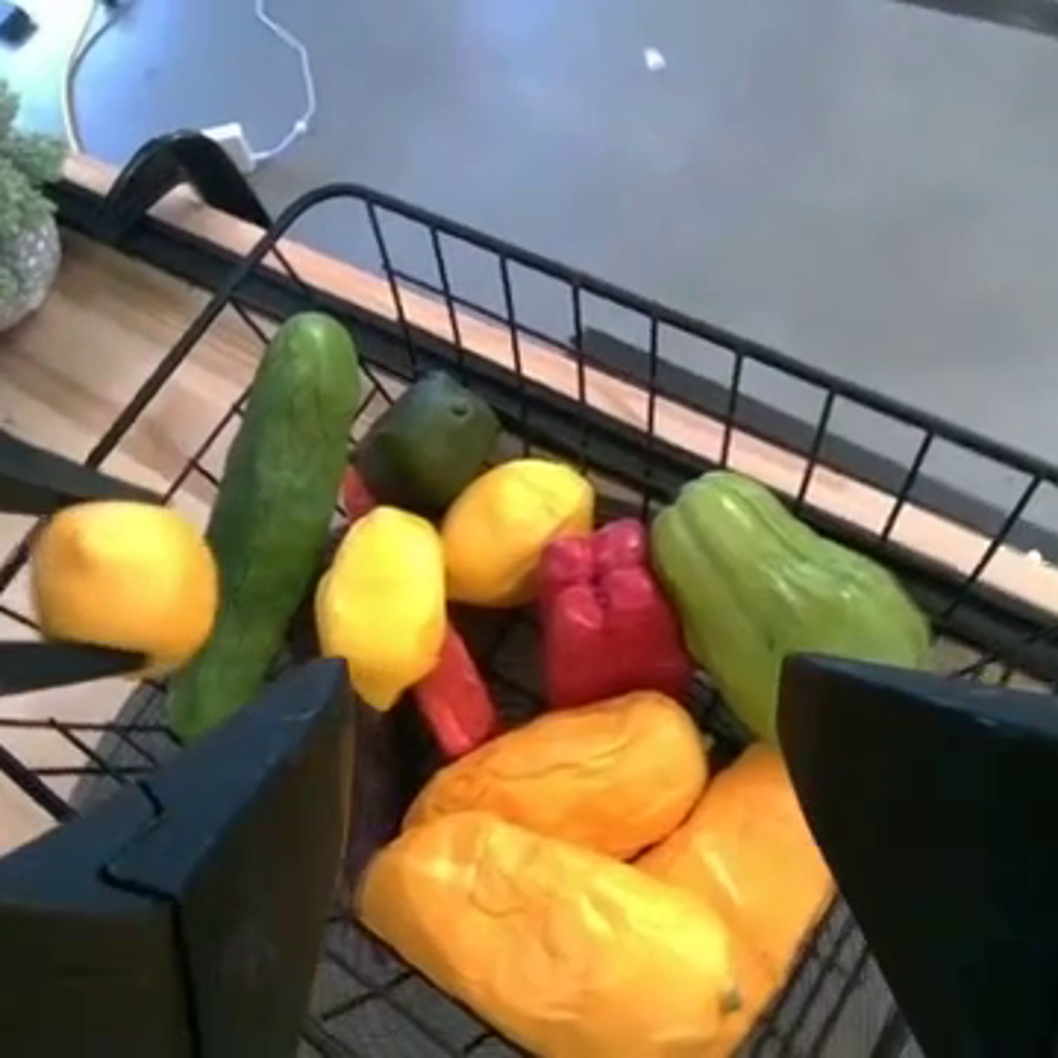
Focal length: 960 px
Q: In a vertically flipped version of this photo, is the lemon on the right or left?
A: left
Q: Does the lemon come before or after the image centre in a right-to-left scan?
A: after
